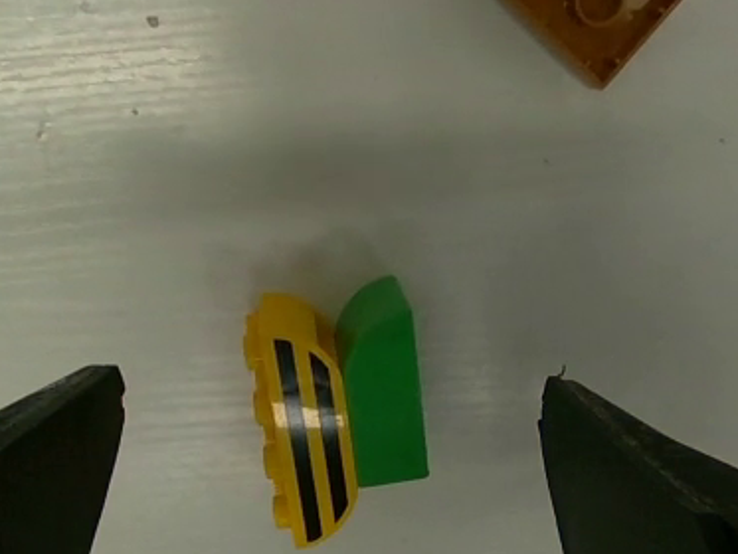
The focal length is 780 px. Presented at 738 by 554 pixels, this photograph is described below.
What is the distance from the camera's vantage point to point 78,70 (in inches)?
7.73

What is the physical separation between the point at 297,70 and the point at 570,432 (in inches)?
4.76

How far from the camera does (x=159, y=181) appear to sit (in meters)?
0.206

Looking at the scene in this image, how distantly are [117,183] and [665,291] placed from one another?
6.29 inches

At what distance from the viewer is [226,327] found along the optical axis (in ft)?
0.719

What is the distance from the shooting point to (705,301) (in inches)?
9.25

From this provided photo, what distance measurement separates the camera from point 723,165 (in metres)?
0.224

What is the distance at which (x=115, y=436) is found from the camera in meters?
0.149

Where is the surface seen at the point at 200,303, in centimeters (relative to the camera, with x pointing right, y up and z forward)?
(-4.7, -0.8, 21.6)

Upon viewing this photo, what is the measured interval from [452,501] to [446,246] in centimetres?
8.3

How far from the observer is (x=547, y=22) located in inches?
7.83

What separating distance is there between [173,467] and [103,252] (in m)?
0.068

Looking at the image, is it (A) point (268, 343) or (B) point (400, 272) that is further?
(B) point (400, 272)

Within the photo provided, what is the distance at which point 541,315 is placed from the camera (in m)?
0.230

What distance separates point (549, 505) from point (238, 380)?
4.24 inches

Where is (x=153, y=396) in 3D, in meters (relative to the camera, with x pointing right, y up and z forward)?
(-0.062, -0.035, 0.222)

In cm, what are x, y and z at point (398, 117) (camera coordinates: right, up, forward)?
(0.8, 4.2, 20.9)

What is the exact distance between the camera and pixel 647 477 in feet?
0.306

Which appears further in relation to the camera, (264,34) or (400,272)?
(400,272)

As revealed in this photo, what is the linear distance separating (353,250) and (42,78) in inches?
3.60

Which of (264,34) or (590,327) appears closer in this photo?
(264,34)
